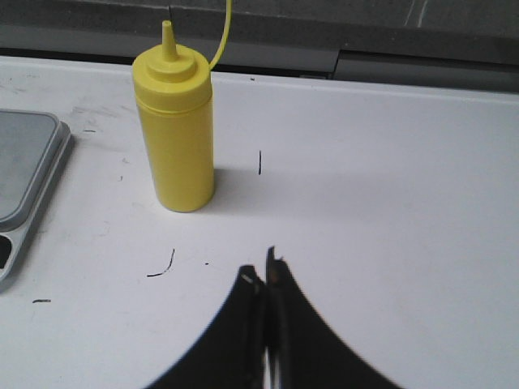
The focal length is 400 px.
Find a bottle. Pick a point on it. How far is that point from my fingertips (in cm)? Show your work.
Where the fingertips would meet: at (267, 294), depth ≈ 11.7 cm
Bottle: at (172, 73), depth ≈ 29.4 cm
Ahead = object depth − fingertip depth = 29.4 − 11.7 = 17.7 cm
Right of the fingertips ≈ -6.5 cm
Down from the fingertips ≈ -11.4 cm
Straight-line distance = √(ahead² + right² + down²) = √(17.7² + (-6.5)² + (-11.4)²) = 22.0 cm
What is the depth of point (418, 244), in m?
0.421
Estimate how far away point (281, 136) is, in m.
0.506
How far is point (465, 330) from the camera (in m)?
0.367
